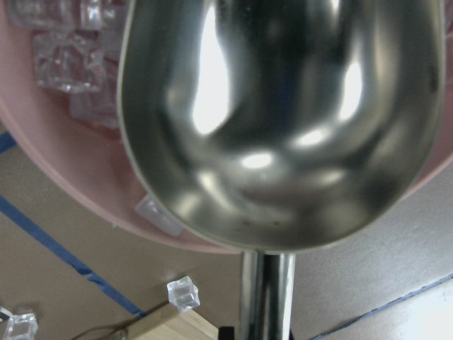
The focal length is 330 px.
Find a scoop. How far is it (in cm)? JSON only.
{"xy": [279, 120], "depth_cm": 12.6}
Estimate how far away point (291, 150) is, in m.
0.124
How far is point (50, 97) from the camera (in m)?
0.124
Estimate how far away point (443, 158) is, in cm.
15.4
